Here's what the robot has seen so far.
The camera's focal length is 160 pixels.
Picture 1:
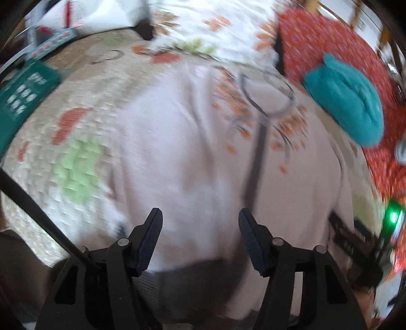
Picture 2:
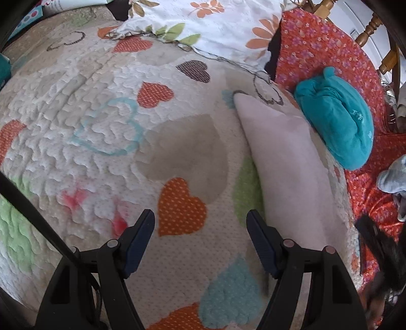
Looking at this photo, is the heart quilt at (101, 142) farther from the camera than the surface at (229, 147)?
no
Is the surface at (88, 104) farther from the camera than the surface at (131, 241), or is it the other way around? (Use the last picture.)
the surface at (88, 104)
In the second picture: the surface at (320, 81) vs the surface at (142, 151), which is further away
the surface at (320, 81)
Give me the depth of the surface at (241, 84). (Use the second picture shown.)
11.7 in
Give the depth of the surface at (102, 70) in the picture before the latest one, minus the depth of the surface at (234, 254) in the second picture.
5.4 in
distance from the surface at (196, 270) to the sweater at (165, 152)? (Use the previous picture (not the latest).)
6.1 in
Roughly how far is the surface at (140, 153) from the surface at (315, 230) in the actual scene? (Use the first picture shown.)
11.0 in
